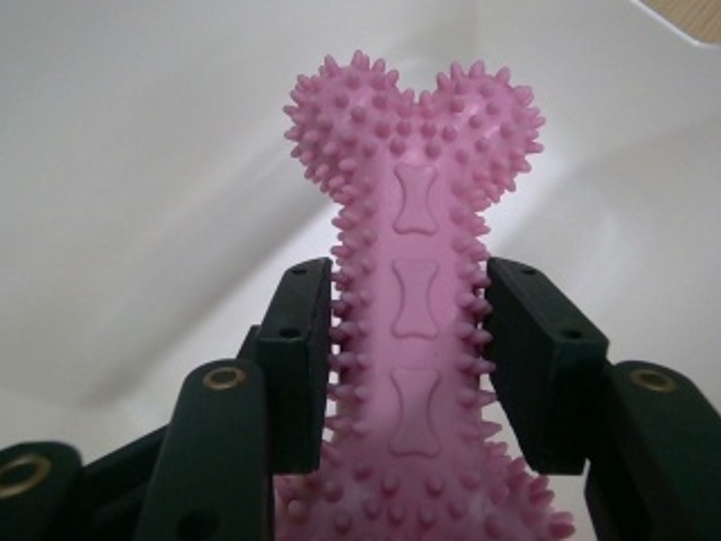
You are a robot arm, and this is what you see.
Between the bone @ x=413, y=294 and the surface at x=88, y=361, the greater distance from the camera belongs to the surface at x=88, y=361.
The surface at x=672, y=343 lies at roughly 22.2cm from the camera.
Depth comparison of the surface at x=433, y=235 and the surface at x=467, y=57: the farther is the surface at x=467, y=57.
